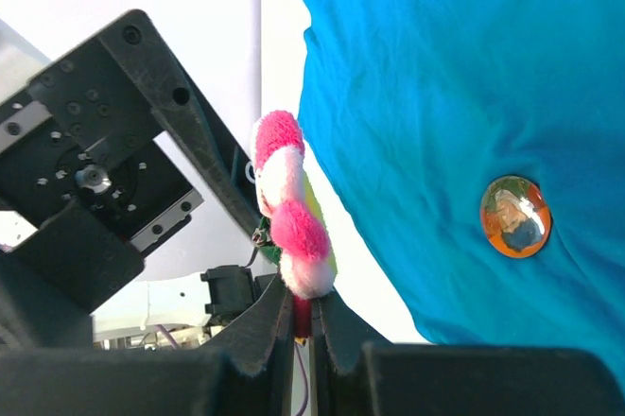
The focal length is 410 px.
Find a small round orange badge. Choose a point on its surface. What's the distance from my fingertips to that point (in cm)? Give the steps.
Where the fingertips would meet: pixel (301, 276), depth ≈ 14.9 cm
Small round orange badge: pixel (514, 212), depth ≈ 21.1 cm
Forward = object depth - fingertip depth = 21.1 - 14.9 = 6.2 cm
Right of the fingertips ≈ 10.9 cm
Down from the fingertips ≈ -2.5 cm
Total distance = √(forward² + right² + down²) = √(6.2² + 10.9² + (-2.5)²) = 12.8 cm
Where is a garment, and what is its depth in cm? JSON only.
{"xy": [467, 92], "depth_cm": 23.9}
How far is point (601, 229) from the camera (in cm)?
17.0
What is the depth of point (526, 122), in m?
0.20
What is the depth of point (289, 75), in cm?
57.3
